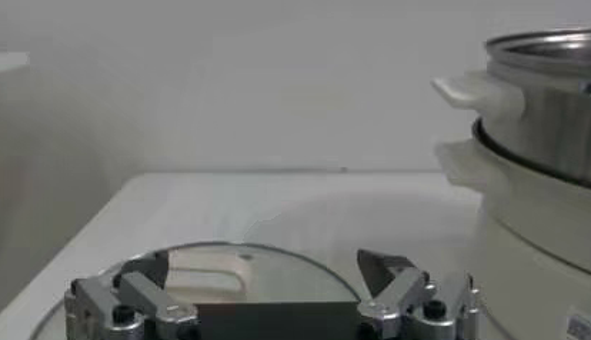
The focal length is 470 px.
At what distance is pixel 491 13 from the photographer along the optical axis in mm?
664

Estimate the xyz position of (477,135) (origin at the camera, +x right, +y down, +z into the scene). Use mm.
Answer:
(147, -29, 401)

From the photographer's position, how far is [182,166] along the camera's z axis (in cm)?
74.7

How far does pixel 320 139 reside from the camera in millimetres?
728

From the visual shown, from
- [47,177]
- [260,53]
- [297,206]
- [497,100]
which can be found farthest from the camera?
[47,177]

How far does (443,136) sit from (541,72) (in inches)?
16.32

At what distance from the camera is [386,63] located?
0.689m

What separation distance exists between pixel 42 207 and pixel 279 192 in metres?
0.433

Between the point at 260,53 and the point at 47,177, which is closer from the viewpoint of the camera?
the point at 260,53

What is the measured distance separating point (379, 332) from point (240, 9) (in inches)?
23.10

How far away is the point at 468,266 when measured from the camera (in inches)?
19.44

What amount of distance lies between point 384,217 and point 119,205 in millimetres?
354

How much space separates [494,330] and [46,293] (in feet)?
1.321

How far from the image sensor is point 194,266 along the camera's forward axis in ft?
1.228

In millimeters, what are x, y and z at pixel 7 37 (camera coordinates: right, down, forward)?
(-455, -208, 683)

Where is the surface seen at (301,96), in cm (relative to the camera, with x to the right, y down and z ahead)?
(0.8, -11.1, 70.7)

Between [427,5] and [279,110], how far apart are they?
0.254 meters

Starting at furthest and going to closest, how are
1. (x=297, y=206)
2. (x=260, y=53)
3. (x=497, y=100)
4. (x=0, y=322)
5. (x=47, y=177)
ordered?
1. (x=47, y=177)
2. (x=260, y=53)
3. (x=297, y=206)
4. (x=0, y=322)
5. (x=497, y=100)

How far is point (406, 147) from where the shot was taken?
730 millimetres

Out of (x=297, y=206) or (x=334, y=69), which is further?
(x=334, y=69)

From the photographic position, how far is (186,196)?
0.657 m

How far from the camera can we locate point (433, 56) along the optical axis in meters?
0.685

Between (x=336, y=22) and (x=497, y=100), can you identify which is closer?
(x=497, y=100)
